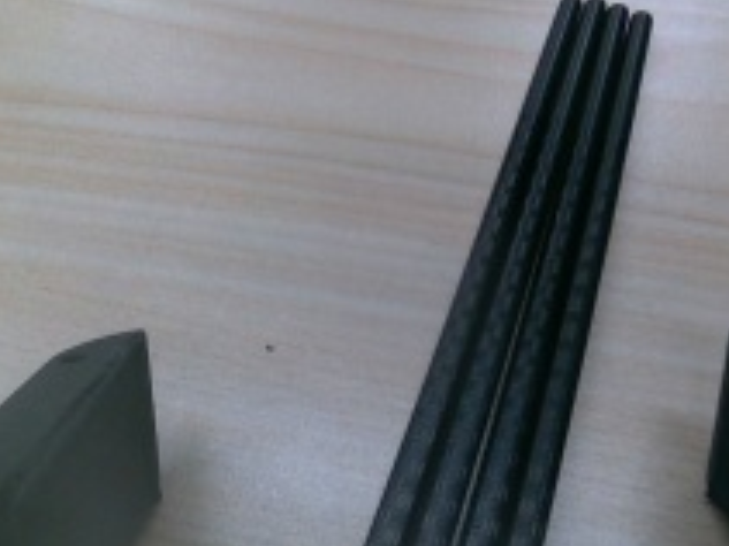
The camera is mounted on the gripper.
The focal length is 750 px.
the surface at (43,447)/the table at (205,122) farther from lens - the table at (205,122)
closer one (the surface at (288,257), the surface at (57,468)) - the surface at (57,468)
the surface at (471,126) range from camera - 5 inches
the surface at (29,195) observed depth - 5 inches
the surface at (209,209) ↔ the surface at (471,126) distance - 2 inches
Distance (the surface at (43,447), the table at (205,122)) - 3 inches
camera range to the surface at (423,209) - 5 inches
